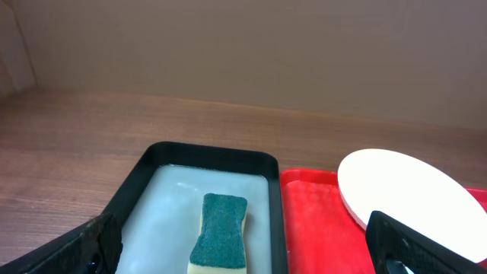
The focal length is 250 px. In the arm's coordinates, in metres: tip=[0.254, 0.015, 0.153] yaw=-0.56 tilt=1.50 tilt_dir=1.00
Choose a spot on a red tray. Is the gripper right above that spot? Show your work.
Red tray: at (325, 236)
Spot straight below the gripper: below the image
Gap right in the image ≈ 0.116 m
Gap up in the image ≈ 0.133 m
Image right, in the arm's axes = (cos(yaw), sin(yaw)) = (cos(-0.56), sin(-0.56)) = (0.847, -0.531)
Image up, in the arm's axes = (-sin(yaw), cos(yaw)) = (0.531, 0.847)
Move = gap right × image right + gap up × image up = 0.116 × (0.847, -0.531) + 0.133 × (0.531, 0.847) = (0.169, 0.051) m
New position = tip + move = (0.254, 0.015) + (0.169, 0.051) = (0.423, 0.066) m
Distance to move = √(0.169² + 0.051²) = 0.177 m
Lined up (within 0.02 m)? 0.177 ≥ 0.02, so no
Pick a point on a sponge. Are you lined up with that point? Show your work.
Sponge: at (217, 257)
Spot straight below the gripper: below the image
Gap right in the image ≈ -0.011 m
Gap up in the image ≈ 0.077 m
Image right, in the arm's axes = (cos(yaw), sin(yaw)) = (cos(-0.56), sin(-0.56)) = (0.847, -0.531)
Image up, in the arm's axes = (-sin(yaw), cos(yaw)) = (0.531, 0.847)
Move = gap right × image right + gap up × image up = -0.011 × (0.847, -0.531) + 0.077 × (0.531, 0.847) = (0.032, 0.071) m
New position = tip + move = (0.254, 0.015) + (0.032, 0.071) = (0.286, 0.086) m
Distance to move = √(0.032² + 0.071²) = 0.078 m
Lined up (within 0.02 m)? 0.078 ≥ 0.02, so no
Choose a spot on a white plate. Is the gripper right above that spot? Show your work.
White plate: at (391, 183)
Spot straight below the gripper: below the image
Gap right in the image ≈ 0.242 m
Gap up in the image ≈ 0.225 m
Image right, in the arm's axes = (cos(yaw), sin(yaw)) = (cos(-0.56), sin(-0.56)) = (0.847, -0.531)
Image up, in the arm's axes = (-sin(yaw), cos(yaw)) = (0.531, 0.847)
Move = gap right × image right + gap up × image up = 0.242 × (0.847, -0.531) + 0.225 × (0.531, 0.847) = (0.324, 0.062) m
New position = tip + move = (0.254, 0.015) + (0.324, 0.062) = (0.578, 0.077) m
Distance to move = √(0.324² + 0.062²) = 0.330 m
Lined up (within 0.02 m)? 0.330 ≥ 0.02, so no
